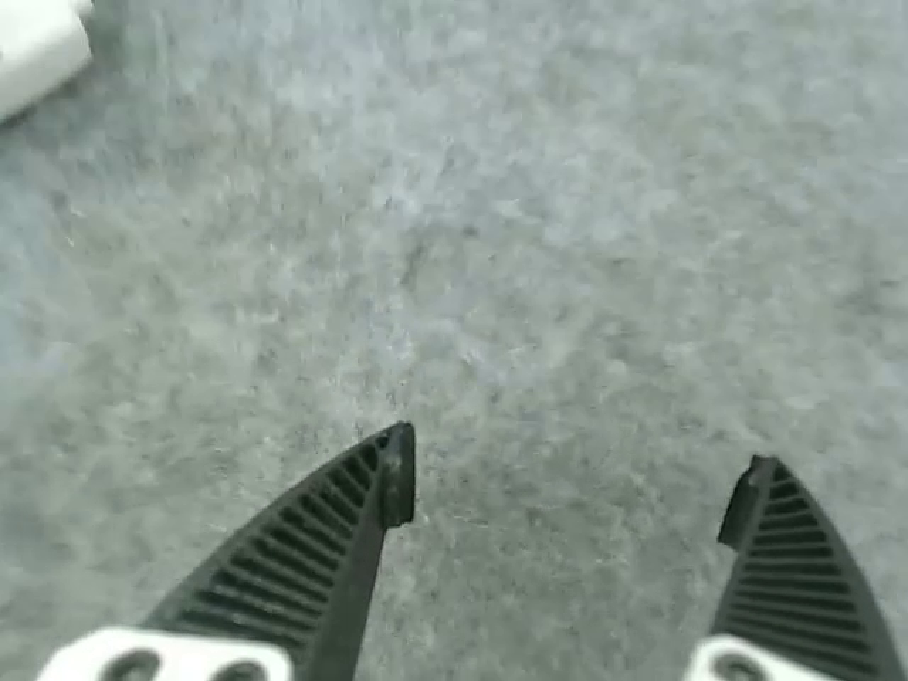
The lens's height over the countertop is 18.8 centimetres.
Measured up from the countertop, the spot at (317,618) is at 9.7 centimetres.
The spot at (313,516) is 8.0 centimetres above the countertop.
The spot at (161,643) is 10.5 centimetres above the countertop.
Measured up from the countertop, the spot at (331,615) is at 9.7 centimetres.
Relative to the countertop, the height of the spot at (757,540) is 10.0 centimetres.
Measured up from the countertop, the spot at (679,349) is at 0.0 centimetres.
